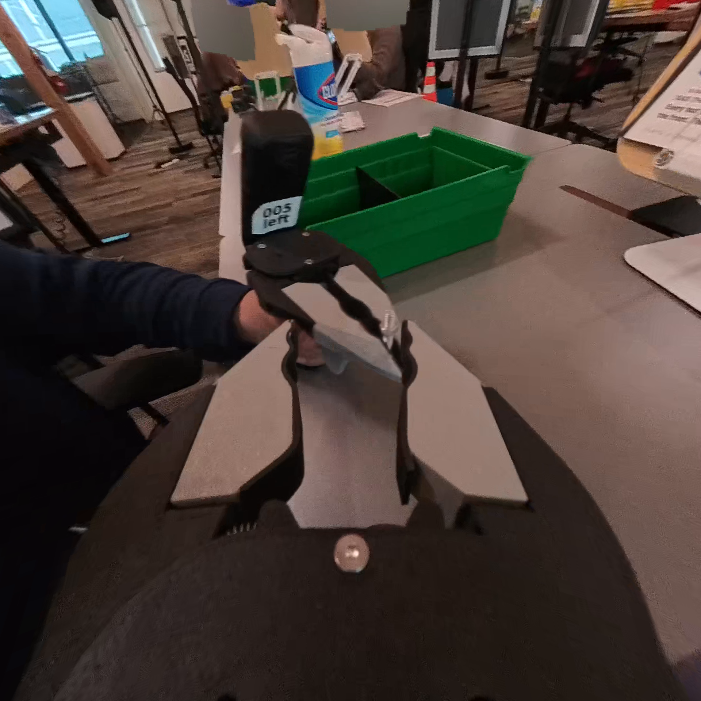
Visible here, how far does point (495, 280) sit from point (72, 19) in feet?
23.679

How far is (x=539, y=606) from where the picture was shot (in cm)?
4.4

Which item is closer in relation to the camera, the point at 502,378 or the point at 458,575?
the point at 458,575

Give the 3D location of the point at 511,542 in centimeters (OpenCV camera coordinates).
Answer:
(3.0, 3.6, 5.5)

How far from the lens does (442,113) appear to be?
3.036 ft

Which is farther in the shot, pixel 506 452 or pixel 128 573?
pixel 506 452

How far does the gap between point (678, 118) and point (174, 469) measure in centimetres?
44.4

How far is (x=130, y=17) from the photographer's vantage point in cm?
434.2

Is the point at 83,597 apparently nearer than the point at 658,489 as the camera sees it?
Yes

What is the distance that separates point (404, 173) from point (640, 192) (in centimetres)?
36.3

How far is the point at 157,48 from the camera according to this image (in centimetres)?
472.8

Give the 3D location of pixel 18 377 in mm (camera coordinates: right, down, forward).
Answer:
(-293, 24, 259)

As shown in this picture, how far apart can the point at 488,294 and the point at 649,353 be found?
153mm

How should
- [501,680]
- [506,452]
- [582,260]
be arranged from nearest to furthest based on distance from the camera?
[501,680]
[506,452]
[582,260]

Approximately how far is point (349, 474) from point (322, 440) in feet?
0.126

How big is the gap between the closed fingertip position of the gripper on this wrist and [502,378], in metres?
0.188

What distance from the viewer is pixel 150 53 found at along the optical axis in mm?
4682

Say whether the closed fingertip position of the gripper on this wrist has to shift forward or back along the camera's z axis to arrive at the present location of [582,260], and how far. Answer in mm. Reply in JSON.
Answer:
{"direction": "forward", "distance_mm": 214}

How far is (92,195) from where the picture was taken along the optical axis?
11.728ft

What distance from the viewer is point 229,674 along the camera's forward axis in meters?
0.038

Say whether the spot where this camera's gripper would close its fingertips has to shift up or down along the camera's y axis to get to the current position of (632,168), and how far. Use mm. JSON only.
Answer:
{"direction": "up", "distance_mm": 165}

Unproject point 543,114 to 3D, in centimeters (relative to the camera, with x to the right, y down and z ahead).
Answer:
(174.0, -213.3, 265.8)

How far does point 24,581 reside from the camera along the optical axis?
7.93 inches

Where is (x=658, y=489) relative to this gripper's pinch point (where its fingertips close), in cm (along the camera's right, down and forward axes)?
(20.8, 10.8, 4.6)

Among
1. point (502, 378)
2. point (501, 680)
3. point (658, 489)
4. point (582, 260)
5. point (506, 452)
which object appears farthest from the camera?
point (582, 260)

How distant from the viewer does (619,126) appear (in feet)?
8.593
